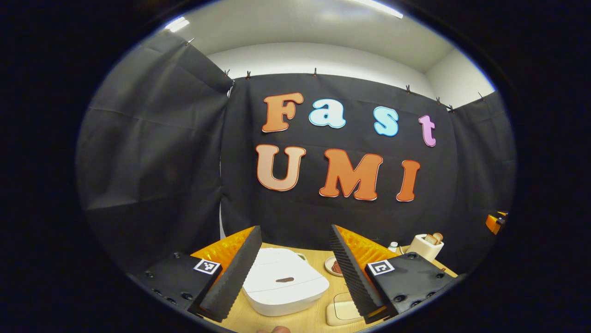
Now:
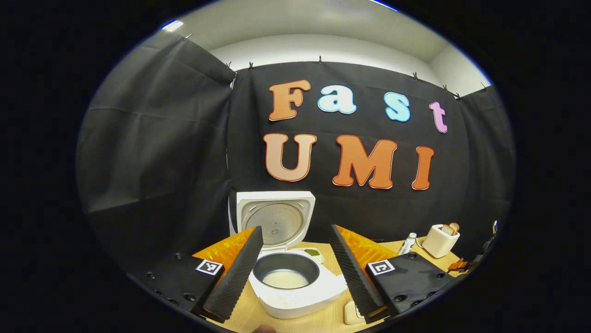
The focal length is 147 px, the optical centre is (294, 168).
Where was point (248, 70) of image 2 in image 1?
[245, 79]
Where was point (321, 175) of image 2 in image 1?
[308, 186]
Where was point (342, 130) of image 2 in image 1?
[331, 143]
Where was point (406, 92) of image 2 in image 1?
[396, 106]
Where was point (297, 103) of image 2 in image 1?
[289, 116]
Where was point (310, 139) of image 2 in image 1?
[300, 152]
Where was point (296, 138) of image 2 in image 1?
[287, 150]
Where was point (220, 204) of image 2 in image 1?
[212, 209]
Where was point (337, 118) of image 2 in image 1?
[327, 132]
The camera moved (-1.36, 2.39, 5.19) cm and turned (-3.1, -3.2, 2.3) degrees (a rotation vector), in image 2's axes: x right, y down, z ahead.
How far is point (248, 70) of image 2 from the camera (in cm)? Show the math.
Match in image 1: (245, 79)
Lens distortion: too large to triangulate
Depth by eye ≈ 88.5 cm
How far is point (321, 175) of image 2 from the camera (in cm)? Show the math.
Match in image 1: (308, 186)
Lens distortion: small
With the camera's turn undone = (308, 186) rotated by (3.1, 3.2, -2.3) degrees = (317, 177)
Shift in x = 317 - 321 = -4 px, too small to triangulate
Depth by eye ≈ 82.9 cm
